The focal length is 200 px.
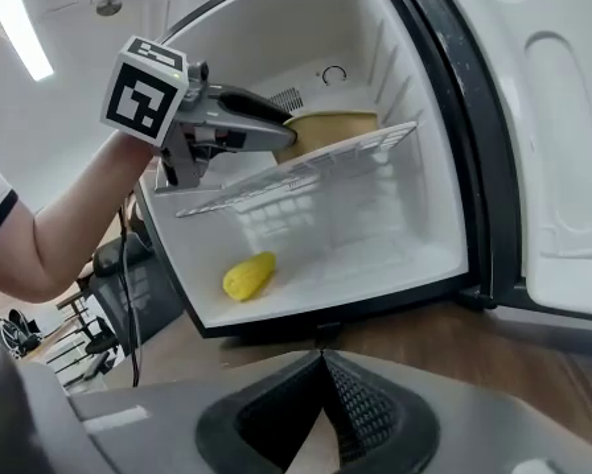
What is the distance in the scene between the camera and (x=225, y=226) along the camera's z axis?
40.8 cm

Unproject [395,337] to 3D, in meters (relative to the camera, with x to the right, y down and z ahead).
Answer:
(0.113, 0.116, 0.196)

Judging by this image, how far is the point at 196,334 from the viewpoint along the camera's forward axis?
0.380 metres

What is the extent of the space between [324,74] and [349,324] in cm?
46.1

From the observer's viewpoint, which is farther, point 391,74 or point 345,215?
point 345,215

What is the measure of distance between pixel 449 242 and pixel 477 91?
15.9cm

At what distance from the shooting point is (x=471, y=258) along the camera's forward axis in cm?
16.9

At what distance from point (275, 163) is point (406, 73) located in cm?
29.8

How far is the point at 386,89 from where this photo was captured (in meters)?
0.234

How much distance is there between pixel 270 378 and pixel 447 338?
19.3cm

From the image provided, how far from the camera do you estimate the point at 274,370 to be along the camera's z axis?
0.086m

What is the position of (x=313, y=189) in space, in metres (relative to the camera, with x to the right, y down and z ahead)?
(0.036, -0.100, 0.412)

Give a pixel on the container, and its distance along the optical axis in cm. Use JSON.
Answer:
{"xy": [336, 128], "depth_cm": 22.9}

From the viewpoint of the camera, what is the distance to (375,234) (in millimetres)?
392

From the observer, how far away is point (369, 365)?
84mm

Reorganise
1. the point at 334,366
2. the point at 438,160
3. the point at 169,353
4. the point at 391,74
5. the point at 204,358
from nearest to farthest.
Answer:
the point at 334,366 → the point at 438,160 → the point at 391,74 → the point at 204,358 → the point at 169,353

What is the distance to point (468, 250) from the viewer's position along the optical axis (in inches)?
6.68

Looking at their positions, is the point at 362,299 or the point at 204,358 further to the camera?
the point at 204,358
